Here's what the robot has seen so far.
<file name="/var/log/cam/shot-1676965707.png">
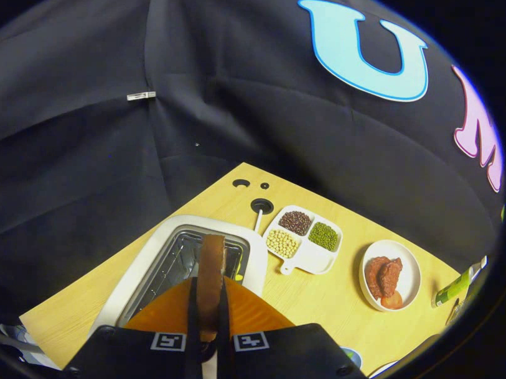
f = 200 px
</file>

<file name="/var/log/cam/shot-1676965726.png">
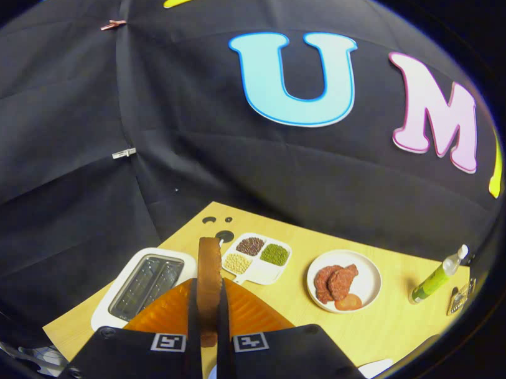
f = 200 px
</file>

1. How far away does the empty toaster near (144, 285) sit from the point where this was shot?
From where the picture was taken, the empty toaster near (144, 285) is about 24.7cm away.
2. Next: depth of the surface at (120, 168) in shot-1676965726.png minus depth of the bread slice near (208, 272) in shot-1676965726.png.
The depth of the surface at (120, 168) in shot-1676965726.png exceeds that of the bread slice near (208, 272) in shot-1676965726.png by 60.3cm.
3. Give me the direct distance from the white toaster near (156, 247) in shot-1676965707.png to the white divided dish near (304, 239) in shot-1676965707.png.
The distance of the white toaster near (156, 247) in shot-1676965707.png from the white divided dish near (304, 239) in shot-1676965707.png is about 29.6cm.
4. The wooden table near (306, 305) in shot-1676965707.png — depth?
The wooden table near (306, 305) in shot-1676965707.png has a depth from the camera of 28.2cm.
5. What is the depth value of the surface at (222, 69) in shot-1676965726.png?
The distance between the lens and the surface at (222, 69) in shot-1676965726.png is 49.9cm.
